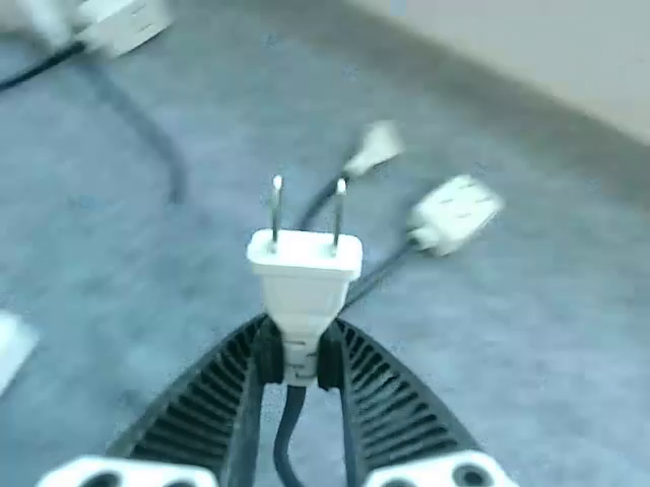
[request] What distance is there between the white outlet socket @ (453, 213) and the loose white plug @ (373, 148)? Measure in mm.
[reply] Approximately 34 mm.
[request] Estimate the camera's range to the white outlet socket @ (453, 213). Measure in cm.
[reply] About 14.8 cm.
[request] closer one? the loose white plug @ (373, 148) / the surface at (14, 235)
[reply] The surface at (14, 235) is in front.
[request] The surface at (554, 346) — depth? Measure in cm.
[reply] It's 14.9 cm away.
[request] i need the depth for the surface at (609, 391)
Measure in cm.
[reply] The surface at (609, 391) sits about 15.0 cm away.
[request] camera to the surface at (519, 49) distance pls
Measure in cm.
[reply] 17.3 cm from the camera.
